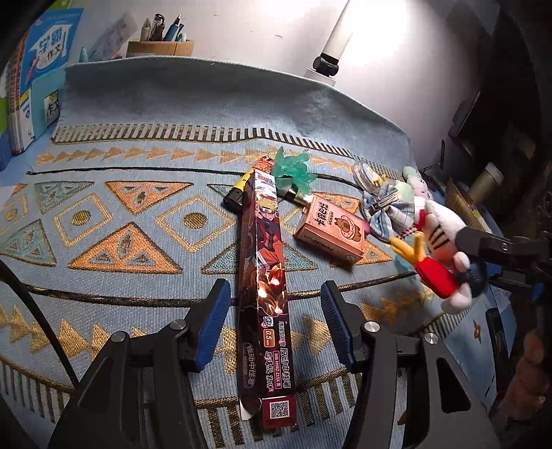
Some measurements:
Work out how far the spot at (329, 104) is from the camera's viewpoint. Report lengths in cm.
approximately 25.9 cm
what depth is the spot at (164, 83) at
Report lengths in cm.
approximately 17.9 cm
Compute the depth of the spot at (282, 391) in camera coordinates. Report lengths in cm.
approximately 8.0 cm
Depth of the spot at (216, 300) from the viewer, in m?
approximately 0.094 m
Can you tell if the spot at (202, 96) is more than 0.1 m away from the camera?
yes
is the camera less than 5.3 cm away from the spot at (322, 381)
no
